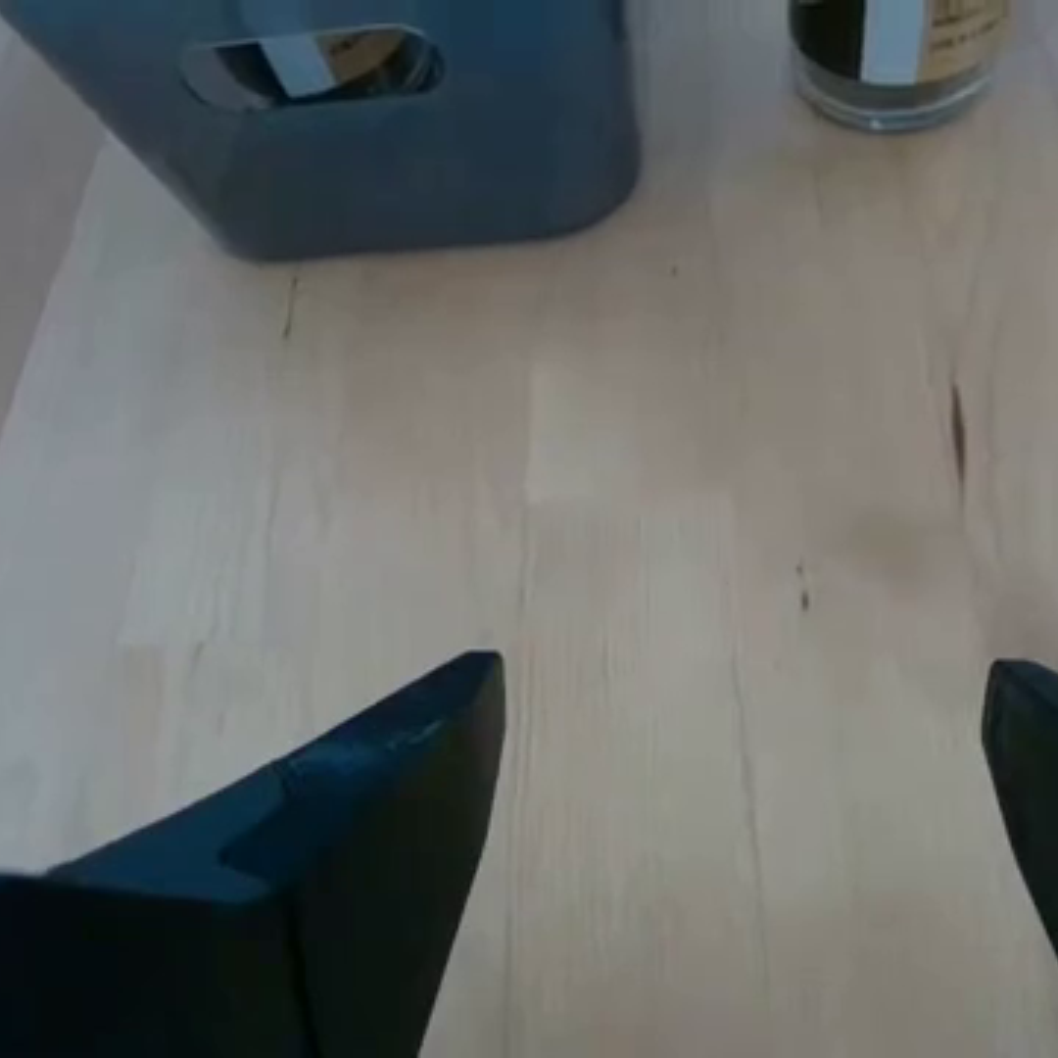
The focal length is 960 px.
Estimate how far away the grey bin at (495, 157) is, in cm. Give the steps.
True span ≈ 11.9 cm
Edges: (113, 130), (636, 130)
Apparent span = 636 - 113 = 523 px
Depth = focal length · true span / apparent span = 960 · 11.9 / 523 = 21.8 cm
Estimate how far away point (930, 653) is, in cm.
18.7
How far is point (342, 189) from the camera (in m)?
0.228
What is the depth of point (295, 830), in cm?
6.5
